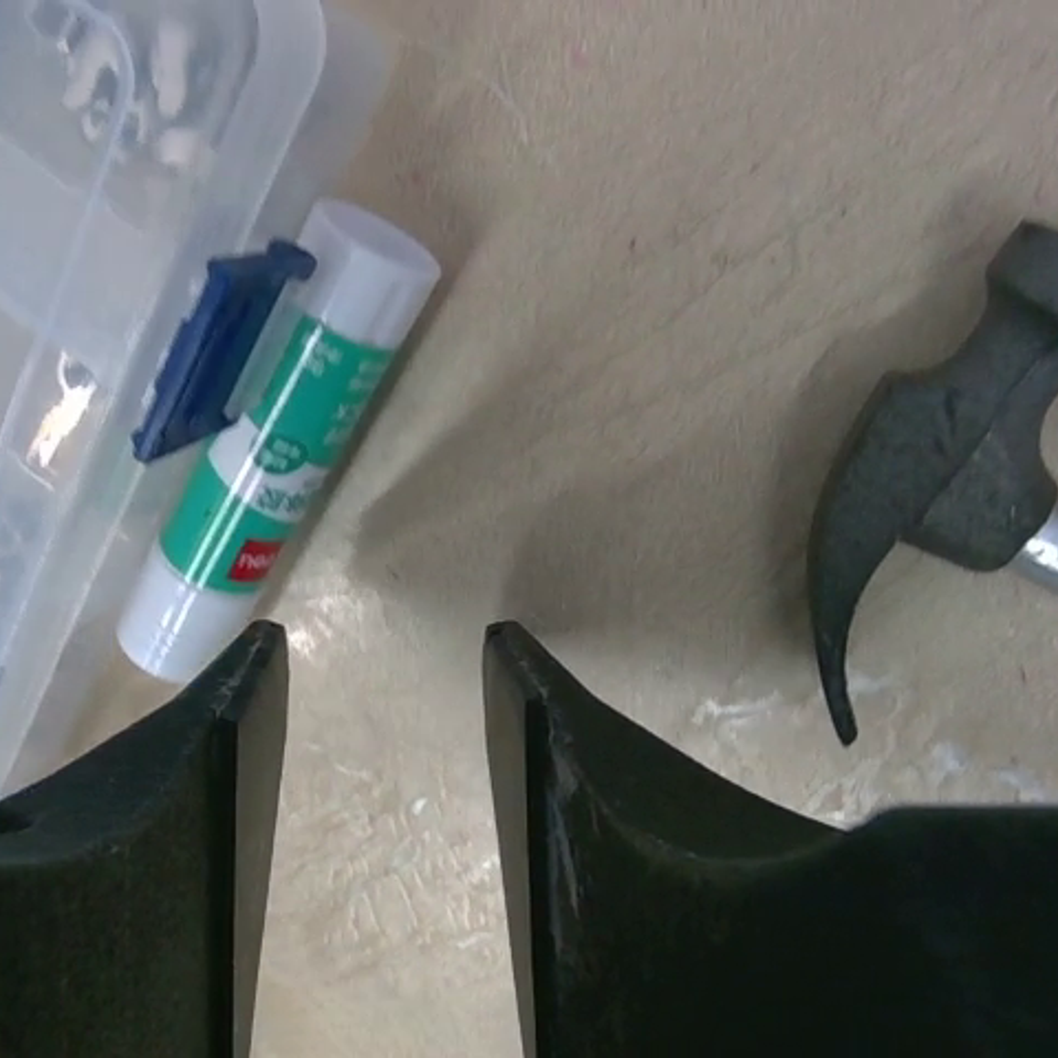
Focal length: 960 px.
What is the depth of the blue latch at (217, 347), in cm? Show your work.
Real span ≈ 3.5 cm
Edge pixels: (155, 460), (276, 240)
Apparent span = √((276 − 155)² + (460 − 240)²) = 251 px
Depth = focal length × real span ÷ apparent span = 960 × 3.5 ÷ 251 = 13.4 cm
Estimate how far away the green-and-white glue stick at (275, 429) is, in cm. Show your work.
Real span ≈ 8.0 cm
Edge pixels: (146, 668), (387, 222)
Apparent span = √((387 − 146)² + (668 − 222)²) = 507 px
Depth = focal length × real span ÷ apparent span = 960 × 8.0 ÷ 507 = 15.1 cm
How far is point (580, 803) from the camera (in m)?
0.09
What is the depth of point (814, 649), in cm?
14.1
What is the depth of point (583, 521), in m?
0.15
